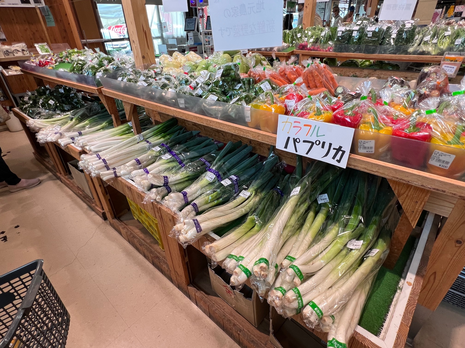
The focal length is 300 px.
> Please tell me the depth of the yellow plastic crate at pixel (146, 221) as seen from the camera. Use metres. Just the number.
1.60
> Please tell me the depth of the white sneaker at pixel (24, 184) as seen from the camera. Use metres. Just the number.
2.40
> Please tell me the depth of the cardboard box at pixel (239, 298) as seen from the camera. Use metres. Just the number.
1.22
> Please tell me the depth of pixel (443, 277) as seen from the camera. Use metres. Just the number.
0.96
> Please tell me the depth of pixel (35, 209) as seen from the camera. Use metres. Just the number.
2.16
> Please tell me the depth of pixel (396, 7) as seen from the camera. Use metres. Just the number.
1.99
